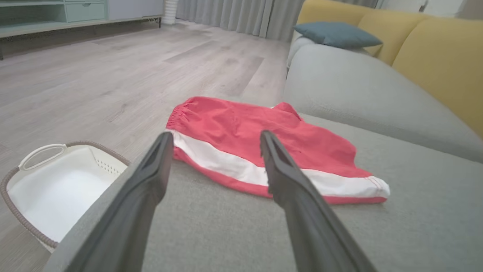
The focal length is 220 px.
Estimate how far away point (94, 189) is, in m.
0.57
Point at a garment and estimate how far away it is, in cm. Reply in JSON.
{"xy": [216, 126], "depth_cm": 32.6}
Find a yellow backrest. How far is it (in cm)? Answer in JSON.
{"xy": [450, 55], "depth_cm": 90.4}
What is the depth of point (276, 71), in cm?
205.8
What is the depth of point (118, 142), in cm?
88.5
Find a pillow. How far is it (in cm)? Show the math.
Position in the image: (338, 35)
Edge pixels: (295, 25), (381, 43)
Apparent span = √((381 - 295)² + (43 - 25)²) = 88 px
True span ≈ 63.3 cm
Depth = focal length · true span / apparent span = 220 · 63.3 / 88 = 158.2 cm
